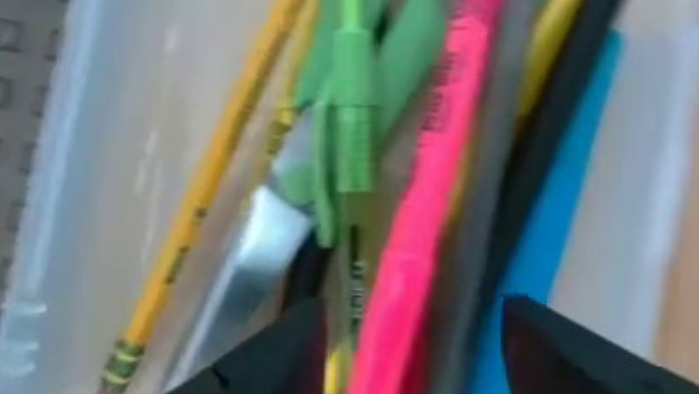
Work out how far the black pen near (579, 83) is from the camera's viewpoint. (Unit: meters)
About 0.128 meters.

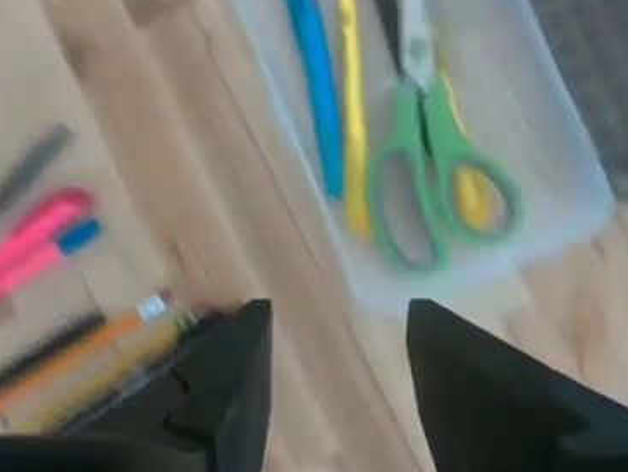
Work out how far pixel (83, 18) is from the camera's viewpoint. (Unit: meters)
About 0.308 meters.

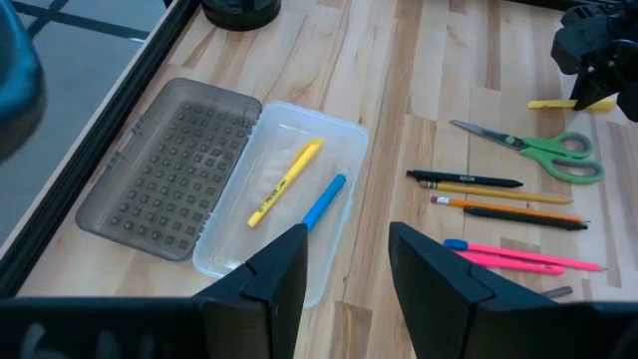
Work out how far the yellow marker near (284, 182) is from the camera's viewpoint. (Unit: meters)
About 0.380 meters.

